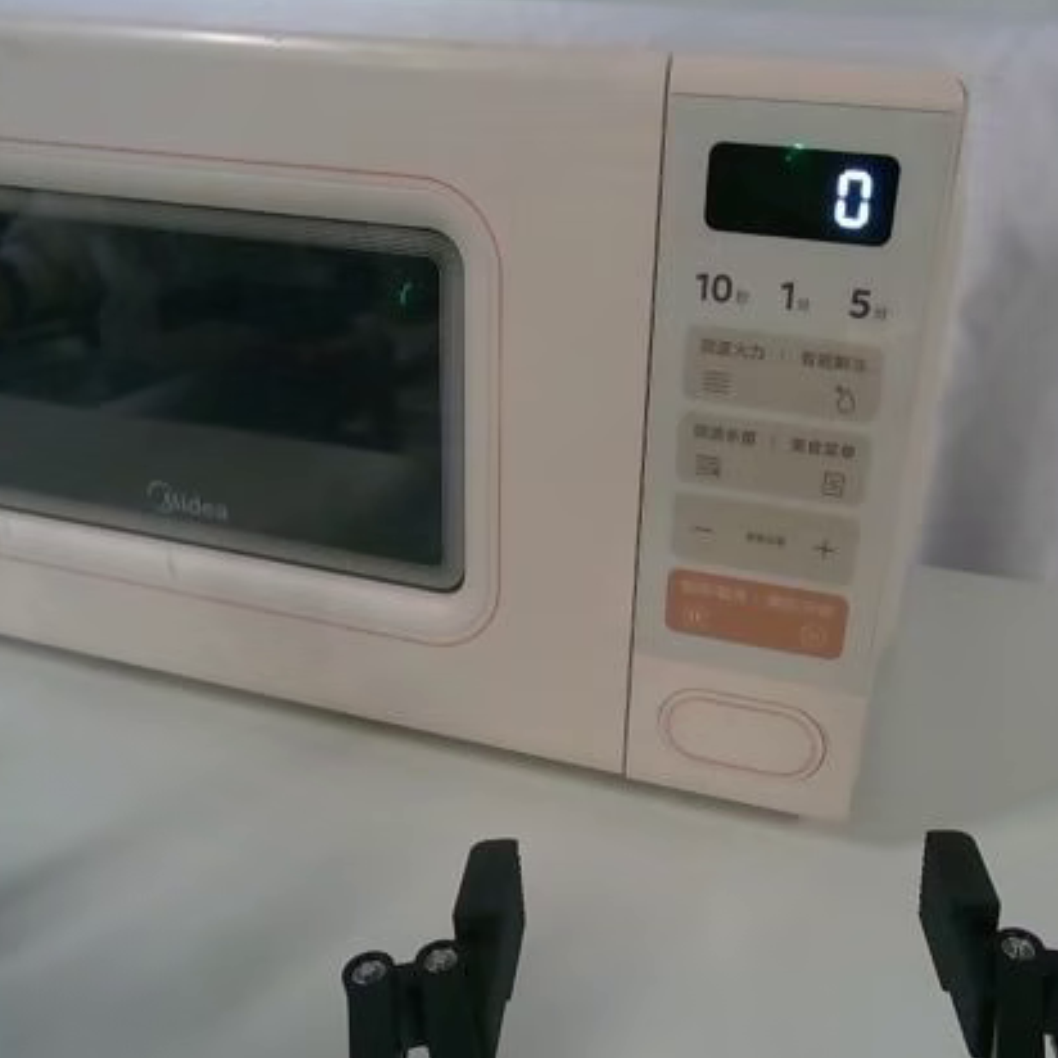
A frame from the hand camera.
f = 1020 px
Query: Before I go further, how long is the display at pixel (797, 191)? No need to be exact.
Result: Approx. 53 mm.
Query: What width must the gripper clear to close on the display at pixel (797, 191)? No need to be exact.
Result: Approx. 24 mm.
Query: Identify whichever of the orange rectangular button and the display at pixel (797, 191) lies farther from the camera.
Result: The orange rectangular button.
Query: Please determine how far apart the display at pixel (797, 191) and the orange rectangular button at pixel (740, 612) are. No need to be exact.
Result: Approx. 131 mm.
